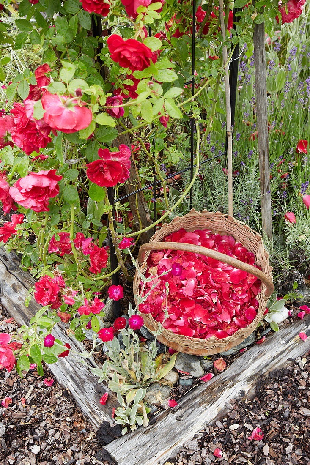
Can you tell whether the pile of rose petals is broader than 0.5 ft? (yes/no) Answer: yes
Where along the depth axis is the basket handle, counting from the camera in feet? Answer: roughly 3 ft
How far apart, point to point, are the pile of rose petals at <201, 287> and the black metal rod at <233, 75> in feet? Answer: roughly 2 ft
Compute the depth of the wooden stake at <262, 124> in camera coordinates. (Unit: feet) Answer: roughly 4 ft
